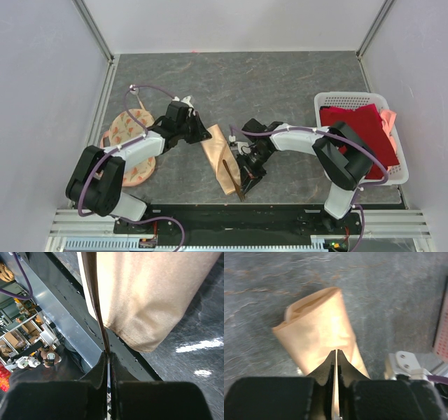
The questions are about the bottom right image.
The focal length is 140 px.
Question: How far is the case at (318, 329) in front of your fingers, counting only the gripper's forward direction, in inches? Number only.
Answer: 1.0

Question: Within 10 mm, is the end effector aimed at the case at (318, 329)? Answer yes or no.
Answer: no

